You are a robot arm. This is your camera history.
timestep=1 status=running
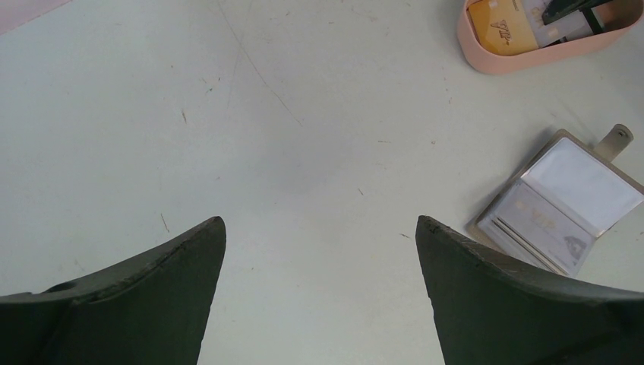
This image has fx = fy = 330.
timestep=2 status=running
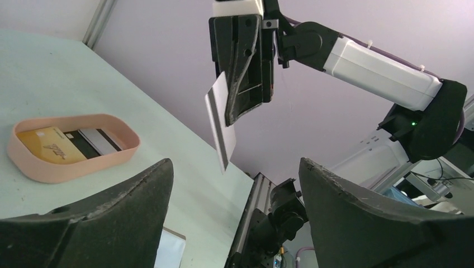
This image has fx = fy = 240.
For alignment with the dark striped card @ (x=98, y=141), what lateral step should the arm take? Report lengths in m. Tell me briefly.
That's 0.254 m to the left.

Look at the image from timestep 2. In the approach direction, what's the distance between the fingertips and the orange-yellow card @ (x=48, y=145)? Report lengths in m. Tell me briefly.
Estimated 0.129 m.

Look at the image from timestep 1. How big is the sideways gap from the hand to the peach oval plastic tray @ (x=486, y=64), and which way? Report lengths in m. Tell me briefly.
Estimate: 0.192 m to the right.

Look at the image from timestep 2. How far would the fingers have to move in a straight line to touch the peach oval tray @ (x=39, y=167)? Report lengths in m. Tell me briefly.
0.305 m from the fingertips.

